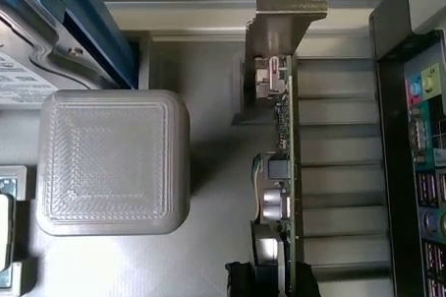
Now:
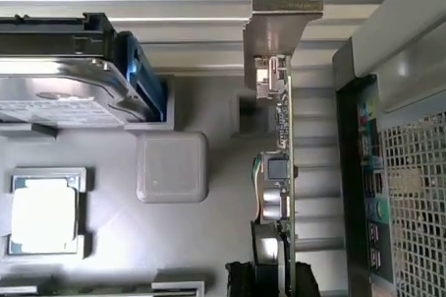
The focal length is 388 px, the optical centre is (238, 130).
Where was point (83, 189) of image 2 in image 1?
[22, 196]
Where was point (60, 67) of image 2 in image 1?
out of view
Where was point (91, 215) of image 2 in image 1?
[36, 233]
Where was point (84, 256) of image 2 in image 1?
[23, 291]
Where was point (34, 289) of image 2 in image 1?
out of view
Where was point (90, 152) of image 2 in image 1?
[33, 145]
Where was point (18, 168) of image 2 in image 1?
out of view
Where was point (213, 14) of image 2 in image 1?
out of view
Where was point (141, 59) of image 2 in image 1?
out of view
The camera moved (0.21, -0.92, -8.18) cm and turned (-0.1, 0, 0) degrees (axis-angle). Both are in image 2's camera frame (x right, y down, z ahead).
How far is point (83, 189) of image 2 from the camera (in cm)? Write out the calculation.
In image 1: (22, 196)
Lens distortion: small
With the camera's turn undone = (22, 196) rotated by (0.1, 0, 0) degrees = (22, 195)
Disparity in x = 22 − 83 = -61 px
Pixels from centre = 22 − 238 = -216 px
Depth = (focal length × move right − pixels from centre × move ahead) / disparity = (388 × 0.21 − (-216) × (-8.18)) / (-61) = (81.48 − 1766.88) / (-61) = -1685.4 / (-61) = 27.6 cm
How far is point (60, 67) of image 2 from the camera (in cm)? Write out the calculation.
In image 1: out of view, so can't triangulate
Depth by eye ≈ 15.3 cm
